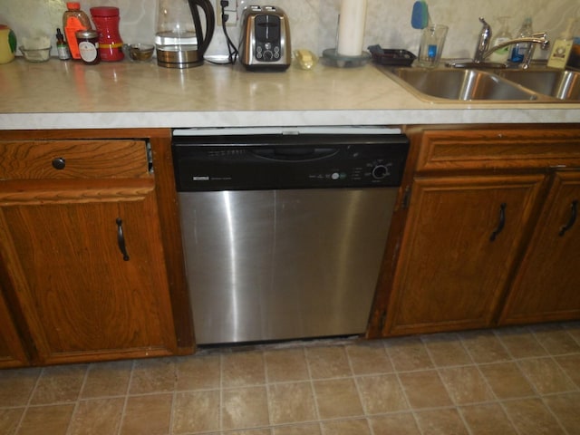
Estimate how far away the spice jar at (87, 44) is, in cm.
148.7
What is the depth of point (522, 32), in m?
1.774
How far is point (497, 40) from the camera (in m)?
1.796
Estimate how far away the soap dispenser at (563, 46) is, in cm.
172.9
